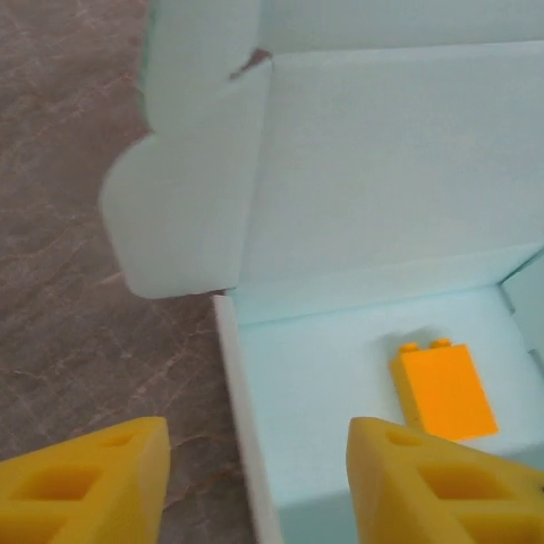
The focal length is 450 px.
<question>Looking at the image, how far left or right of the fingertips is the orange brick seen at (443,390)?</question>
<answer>right: 8.0 centimeters</answer>
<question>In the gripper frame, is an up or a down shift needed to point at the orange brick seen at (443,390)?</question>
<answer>down</answer>
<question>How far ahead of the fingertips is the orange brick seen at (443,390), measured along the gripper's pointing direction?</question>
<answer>approx. 8.1 centimeters</answer>
